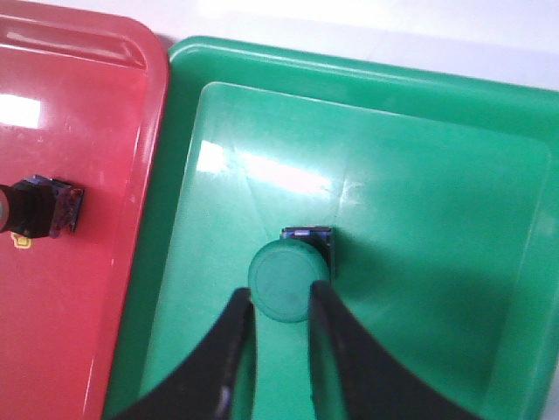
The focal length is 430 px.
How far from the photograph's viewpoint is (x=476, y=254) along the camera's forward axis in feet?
0.821

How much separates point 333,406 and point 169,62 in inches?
9.09

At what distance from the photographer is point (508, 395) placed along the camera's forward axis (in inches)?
9.16

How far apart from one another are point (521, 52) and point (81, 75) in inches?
10.98

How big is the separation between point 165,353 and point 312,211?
13.9cm

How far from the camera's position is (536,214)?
0.243m

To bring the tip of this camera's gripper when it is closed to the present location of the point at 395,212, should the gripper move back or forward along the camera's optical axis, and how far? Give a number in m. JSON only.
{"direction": "forward", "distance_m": 0.144}

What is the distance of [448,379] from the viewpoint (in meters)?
0.253

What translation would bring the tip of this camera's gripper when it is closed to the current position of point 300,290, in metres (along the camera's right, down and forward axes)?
(0.008, 0.009, 0.077)

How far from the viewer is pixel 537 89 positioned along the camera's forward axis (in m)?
0.220

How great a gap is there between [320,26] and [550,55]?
0.131 meters

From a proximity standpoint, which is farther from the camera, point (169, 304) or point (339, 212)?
point (169, 304)

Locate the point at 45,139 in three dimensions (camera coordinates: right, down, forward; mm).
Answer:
(-164, -43, 308)

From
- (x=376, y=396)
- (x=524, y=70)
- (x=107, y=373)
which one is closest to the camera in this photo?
(x=376, y=396)

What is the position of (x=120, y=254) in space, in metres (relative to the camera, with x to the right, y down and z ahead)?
(-0.096, 0.033, 0.264)

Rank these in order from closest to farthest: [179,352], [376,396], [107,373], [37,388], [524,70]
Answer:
[376,396]
[524,70]
[107,373]
[179,352]
[37,388]

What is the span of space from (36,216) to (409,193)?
0.229 metres

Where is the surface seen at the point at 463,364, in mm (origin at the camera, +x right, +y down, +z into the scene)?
(108, 95, 251)

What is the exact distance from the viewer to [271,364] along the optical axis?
0.277 meters

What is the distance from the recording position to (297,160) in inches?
10.76

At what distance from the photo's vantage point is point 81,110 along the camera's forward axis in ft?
0.989

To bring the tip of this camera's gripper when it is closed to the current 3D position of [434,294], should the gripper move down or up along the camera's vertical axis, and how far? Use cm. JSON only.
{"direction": "down", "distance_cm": 2.4}

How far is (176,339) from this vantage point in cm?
29.0

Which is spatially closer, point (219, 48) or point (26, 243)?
point (219, 48)

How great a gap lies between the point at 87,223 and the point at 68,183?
0.103 feet

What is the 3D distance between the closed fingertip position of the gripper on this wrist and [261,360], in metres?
0.177

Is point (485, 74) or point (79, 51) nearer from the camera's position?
point (485, 74)
